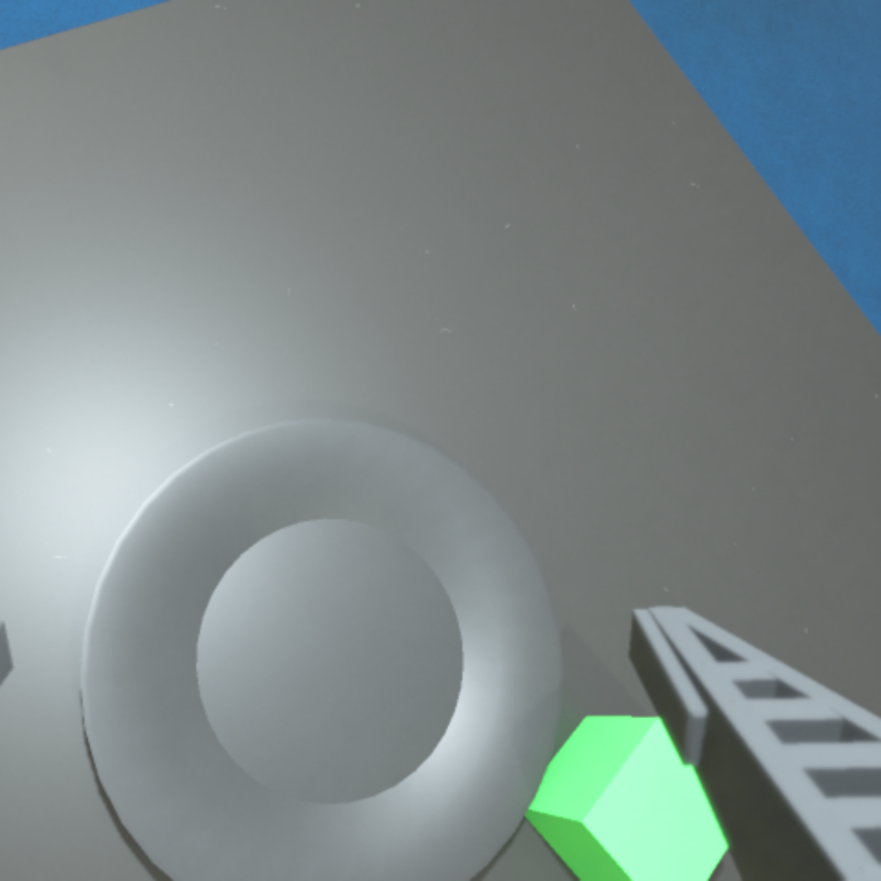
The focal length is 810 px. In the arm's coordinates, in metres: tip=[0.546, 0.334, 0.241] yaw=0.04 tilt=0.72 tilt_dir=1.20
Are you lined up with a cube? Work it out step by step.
Cube: pixel (626, 806)
Going straight down, the gripper lands at: (169, 684)
Gap right in the picture: about 0.195 m
Gap up in the picture: about -0.055 m
Picture right, in the arm's axes = (cos(yaw), sin(yaw)) = (cos(0.04), sin(0.04)) = (0.999, 0.040)
Picture up, in the arm's axes = (-sin(yaw), cos(yaw)) = (-0.040, 0.999)
Move = gap right * picture right + gap up * picture up = 0.195 * (0.999, 0.040) + (-0.055) * (-0.040, 0.999) = (0.197, -0.047) m
Goal = tip + move = (0.546, 0.334) + (0.197, -0.047) = (0.743, 0.287) m
Length of the move = sqrt(0.197^2 + (-0.047)^2) = 0.203 m
Lined up (within 0.02 m)? 0.203 >= 0.02, so no
